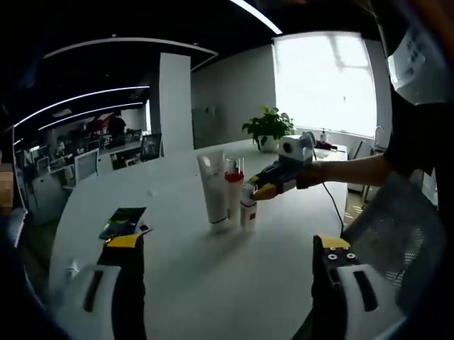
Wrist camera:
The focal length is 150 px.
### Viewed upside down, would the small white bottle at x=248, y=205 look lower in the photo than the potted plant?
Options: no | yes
no

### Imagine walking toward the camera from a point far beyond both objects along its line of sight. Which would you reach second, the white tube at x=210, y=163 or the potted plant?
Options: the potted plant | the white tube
the white tube

